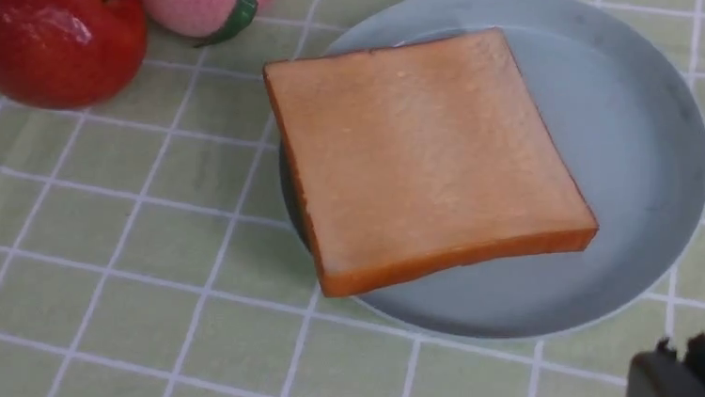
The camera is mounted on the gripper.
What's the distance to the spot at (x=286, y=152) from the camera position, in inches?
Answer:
approx. 14.6 in
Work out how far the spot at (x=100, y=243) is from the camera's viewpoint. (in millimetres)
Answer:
approx. 398 mm
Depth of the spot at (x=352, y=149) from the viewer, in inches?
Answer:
approx. 14.2 in
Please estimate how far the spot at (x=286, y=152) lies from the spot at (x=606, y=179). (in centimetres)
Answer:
approx. 14.2 cm
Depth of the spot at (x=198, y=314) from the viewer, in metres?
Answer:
approx. 0.373 m
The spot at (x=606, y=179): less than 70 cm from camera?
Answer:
yes
